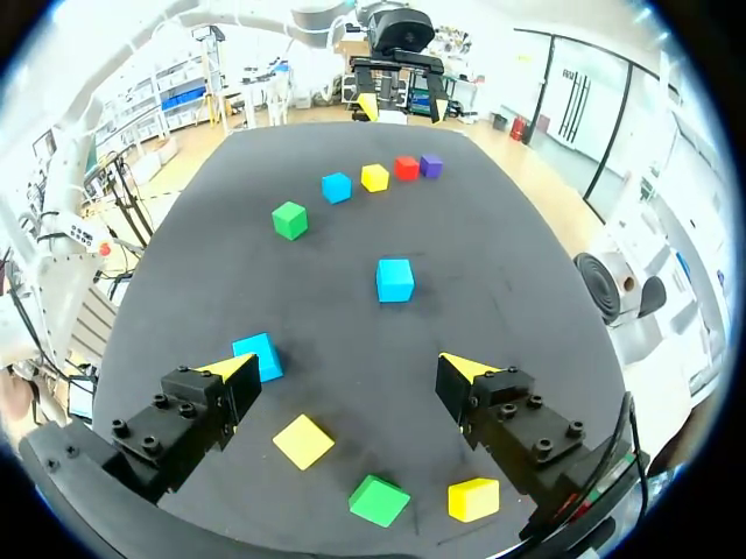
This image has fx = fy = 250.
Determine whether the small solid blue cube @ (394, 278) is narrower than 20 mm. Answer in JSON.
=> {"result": false}
